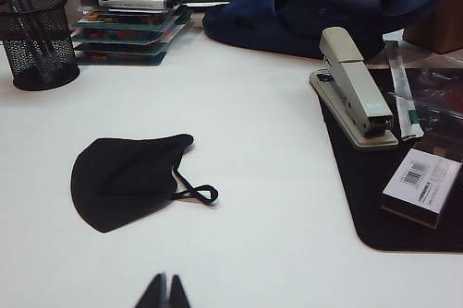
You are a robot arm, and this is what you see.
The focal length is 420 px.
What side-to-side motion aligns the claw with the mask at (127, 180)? 6.2 cm to the left
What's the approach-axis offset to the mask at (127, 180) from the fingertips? 21.6 cm
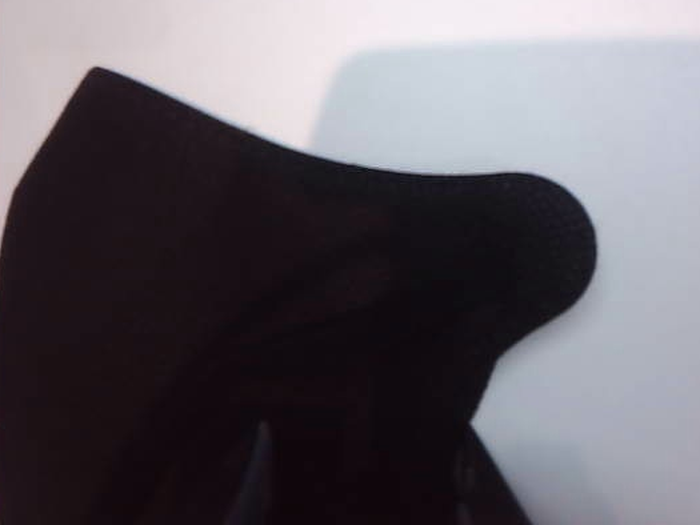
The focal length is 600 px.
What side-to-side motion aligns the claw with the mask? 2.1 cm to the left
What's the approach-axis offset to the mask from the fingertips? 2.1 cm
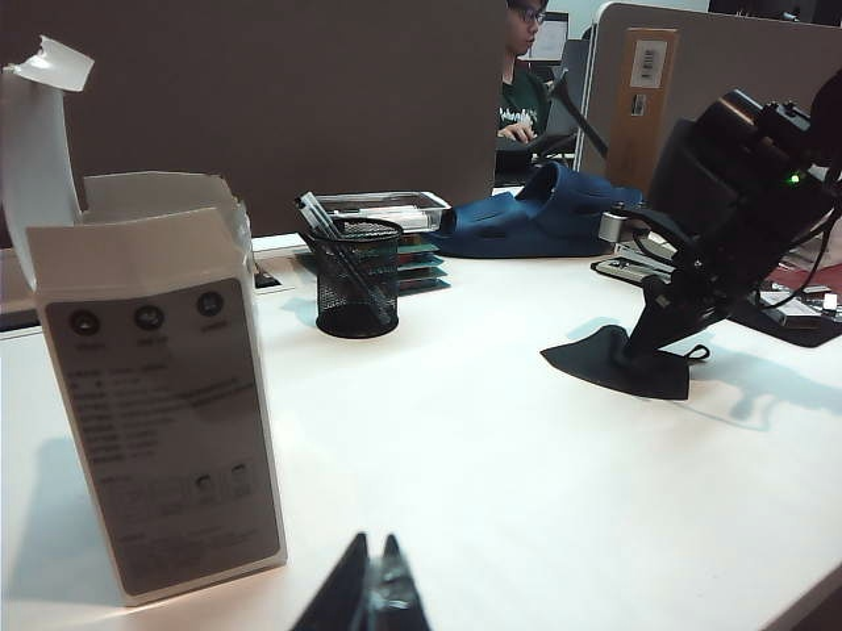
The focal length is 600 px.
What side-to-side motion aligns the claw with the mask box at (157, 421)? 10.8 cm to the left
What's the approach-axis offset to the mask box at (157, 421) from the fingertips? 13.5 cm
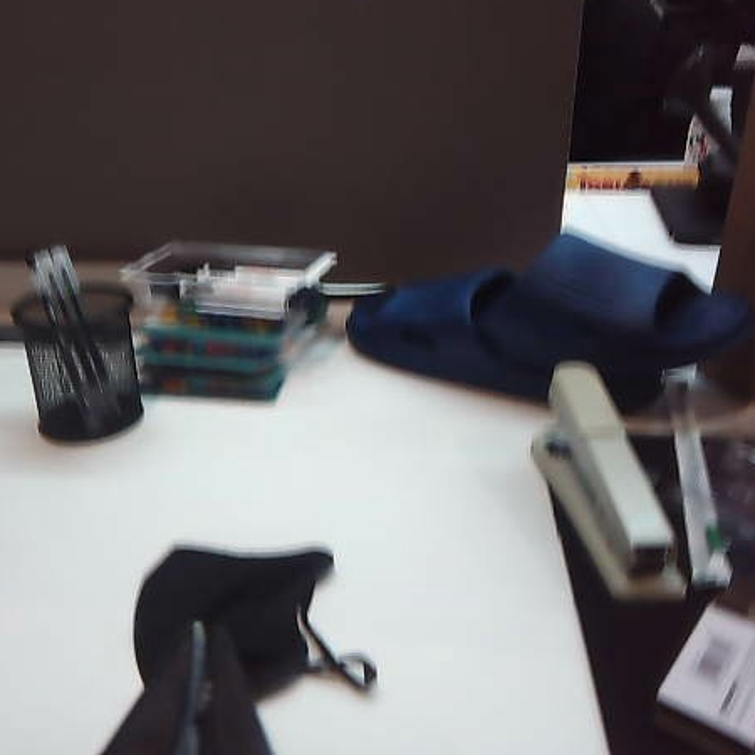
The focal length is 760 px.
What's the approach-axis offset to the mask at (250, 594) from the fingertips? 22.4 cm
